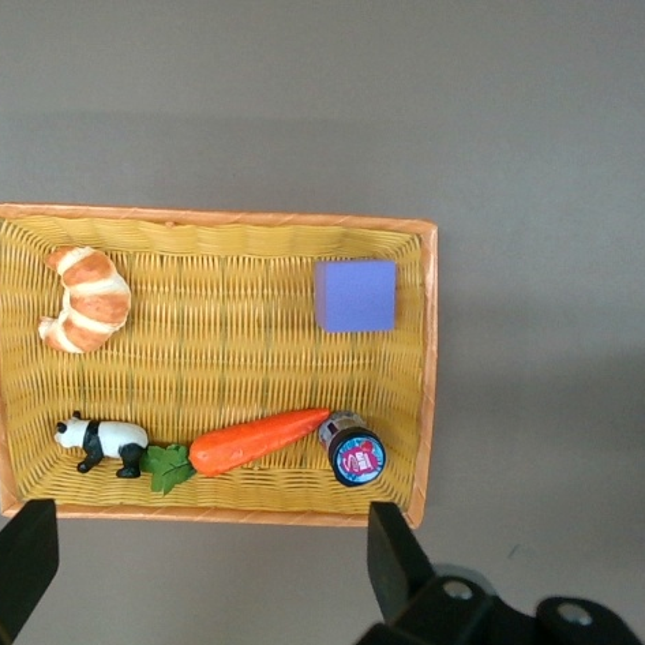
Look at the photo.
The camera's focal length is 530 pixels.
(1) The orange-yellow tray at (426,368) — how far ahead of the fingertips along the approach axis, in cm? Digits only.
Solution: 30.8
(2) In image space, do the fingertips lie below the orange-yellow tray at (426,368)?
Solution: yes
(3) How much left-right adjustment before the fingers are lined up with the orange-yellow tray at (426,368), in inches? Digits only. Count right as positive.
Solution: 6.7
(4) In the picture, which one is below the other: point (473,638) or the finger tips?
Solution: point (473,638)
